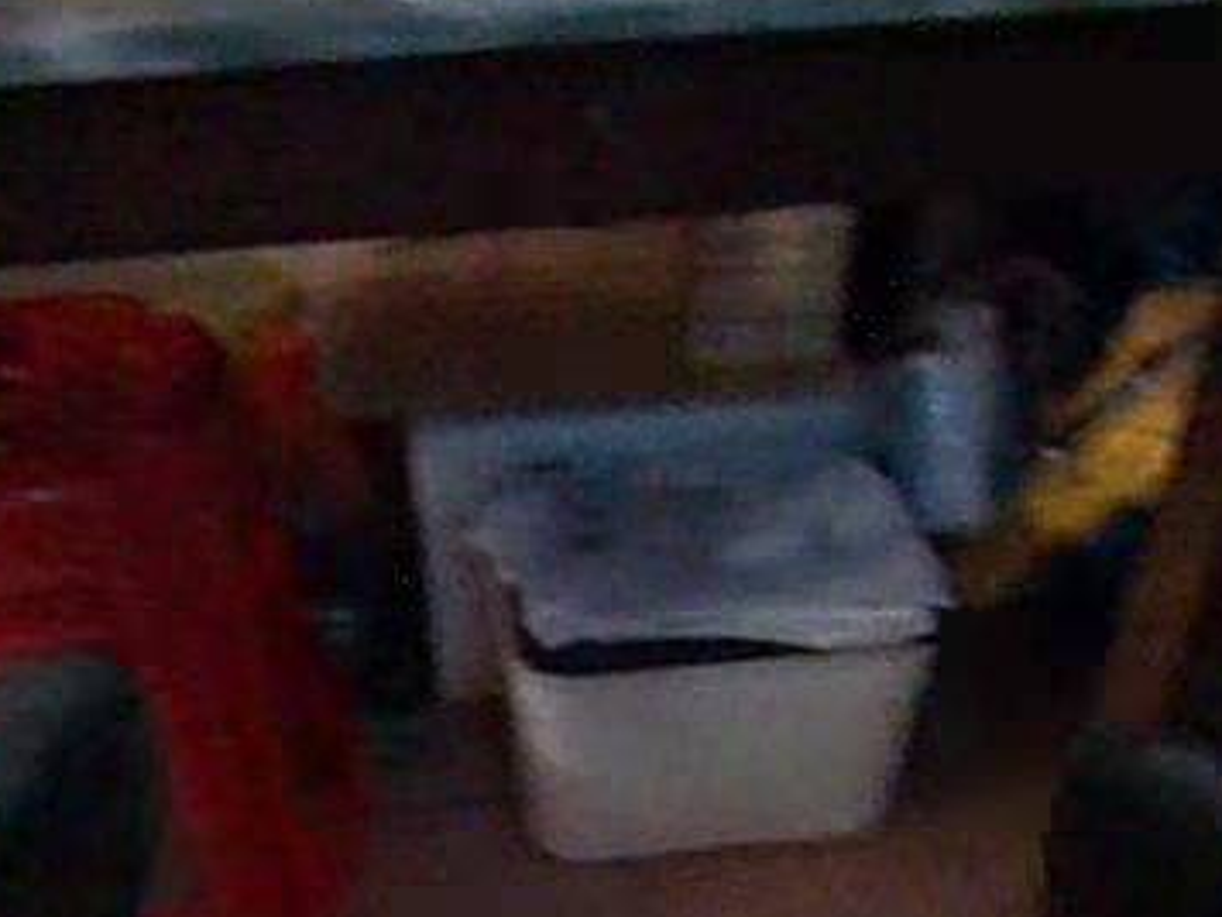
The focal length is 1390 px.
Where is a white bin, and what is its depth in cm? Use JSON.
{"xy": [688, 750], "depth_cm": 106.2}
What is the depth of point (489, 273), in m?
1.07
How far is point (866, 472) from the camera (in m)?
1.07
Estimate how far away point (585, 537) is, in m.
1.04
